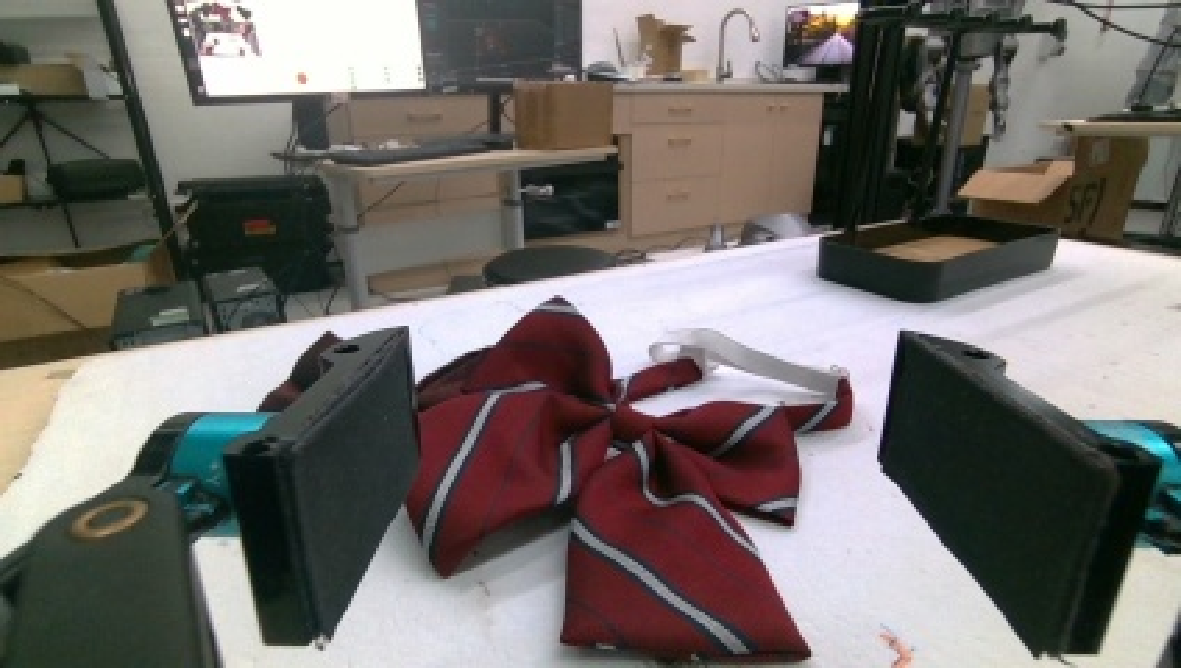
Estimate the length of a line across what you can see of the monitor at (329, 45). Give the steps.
Actual span ≈ 57.9 cm
Endpoints: (182, 53), (418, 41)
Apparent span = √((418 − 182)² + (53 − 41)²) = 236 px
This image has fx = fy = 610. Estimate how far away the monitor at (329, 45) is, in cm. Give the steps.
Distance = focal length × actual span / apparent span = 610 × 57.9 / 236 = 149.7 cm
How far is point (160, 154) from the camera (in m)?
2.507
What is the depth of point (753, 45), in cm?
332.4
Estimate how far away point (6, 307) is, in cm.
189.2
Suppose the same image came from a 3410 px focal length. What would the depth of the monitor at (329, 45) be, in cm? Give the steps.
Distance = focal length × actual span / apparent span = 3410 × 57.9 / 236 = 836.6 cm
